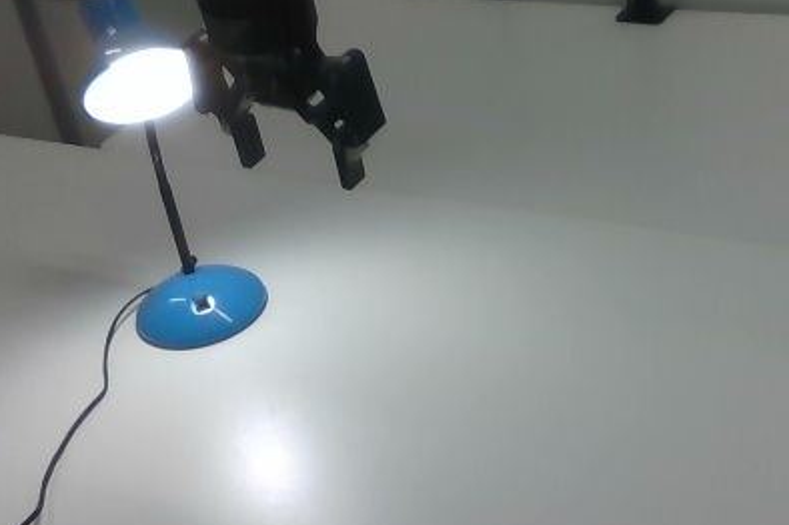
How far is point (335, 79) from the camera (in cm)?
80.0
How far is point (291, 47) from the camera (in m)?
0.80
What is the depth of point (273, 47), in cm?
79.3
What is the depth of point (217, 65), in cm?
86.4
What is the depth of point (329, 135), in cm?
83.7
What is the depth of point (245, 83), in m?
0.84
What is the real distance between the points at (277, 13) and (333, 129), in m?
0.09
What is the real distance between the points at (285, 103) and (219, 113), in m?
0.07
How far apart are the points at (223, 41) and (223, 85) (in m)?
0.10
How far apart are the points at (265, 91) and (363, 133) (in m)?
0.08
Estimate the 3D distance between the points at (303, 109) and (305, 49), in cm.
4.2
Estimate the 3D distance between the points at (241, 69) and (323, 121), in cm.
7.0
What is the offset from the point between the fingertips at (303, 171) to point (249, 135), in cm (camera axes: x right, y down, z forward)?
-4.1, -2.7, 0.6
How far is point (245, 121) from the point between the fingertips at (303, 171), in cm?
5.6
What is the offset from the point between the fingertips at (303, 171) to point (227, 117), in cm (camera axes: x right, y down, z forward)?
-5.3, -3.8, -1.4
